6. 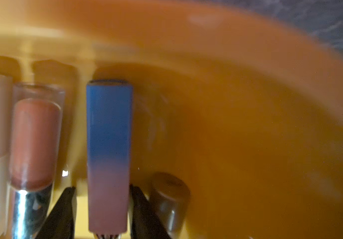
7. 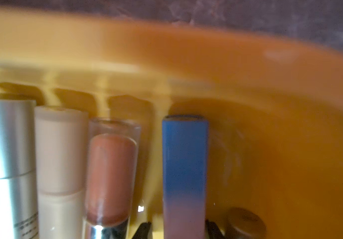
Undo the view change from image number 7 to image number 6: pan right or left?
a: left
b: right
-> a
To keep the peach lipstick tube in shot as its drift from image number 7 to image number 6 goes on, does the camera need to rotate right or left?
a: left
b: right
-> a
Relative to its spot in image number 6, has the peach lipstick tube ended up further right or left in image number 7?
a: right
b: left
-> a
